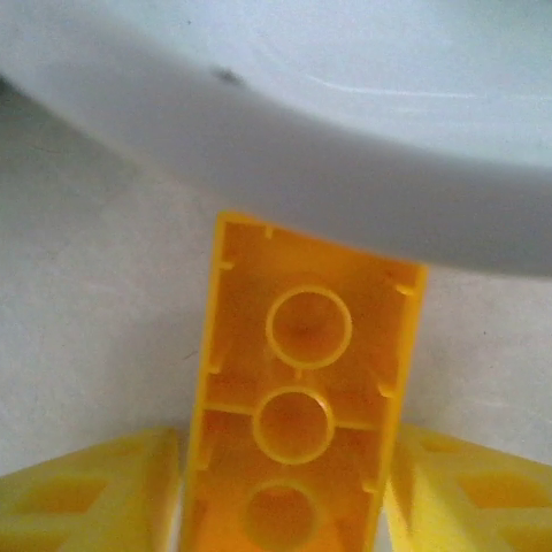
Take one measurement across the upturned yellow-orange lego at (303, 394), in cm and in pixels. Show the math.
Physical size ≈ 3.6 cm
Edges: (198, 381), (400, 407)
Size in pixels = √((400 − 198)² + (407 − 381)²) = 204 px
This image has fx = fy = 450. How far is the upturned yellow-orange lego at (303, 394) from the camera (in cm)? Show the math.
Depth = focal length × physical size / size in pixels = 450 × 3.6 / 204 = 7.9 cm
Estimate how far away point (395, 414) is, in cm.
7.9
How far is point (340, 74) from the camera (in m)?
0.08
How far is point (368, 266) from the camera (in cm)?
8.6
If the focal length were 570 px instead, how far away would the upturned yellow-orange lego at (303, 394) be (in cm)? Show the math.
Depth = focal length × physical size / size in pixels = 570 × 3.6 / 204 = 10.1 cm
